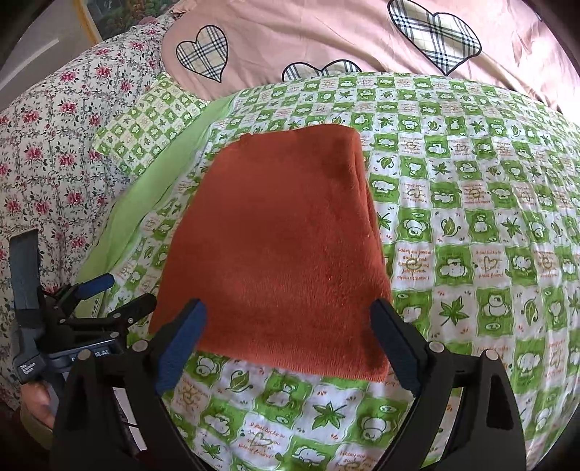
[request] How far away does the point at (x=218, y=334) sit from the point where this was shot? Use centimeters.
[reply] 17.1
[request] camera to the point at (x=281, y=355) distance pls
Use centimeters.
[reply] 14.8
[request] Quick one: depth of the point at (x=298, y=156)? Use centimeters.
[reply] 26.8
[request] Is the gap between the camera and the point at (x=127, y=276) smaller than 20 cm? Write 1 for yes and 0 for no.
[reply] 0
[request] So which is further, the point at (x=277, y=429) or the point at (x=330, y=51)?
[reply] point at (x=330, y=51)
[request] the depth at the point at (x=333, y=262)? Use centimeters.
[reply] 17.1
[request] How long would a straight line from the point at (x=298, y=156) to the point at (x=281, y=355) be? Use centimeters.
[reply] 22.4
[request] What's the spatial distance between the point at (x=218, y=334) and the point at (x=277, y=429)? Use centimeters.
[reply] 9.7
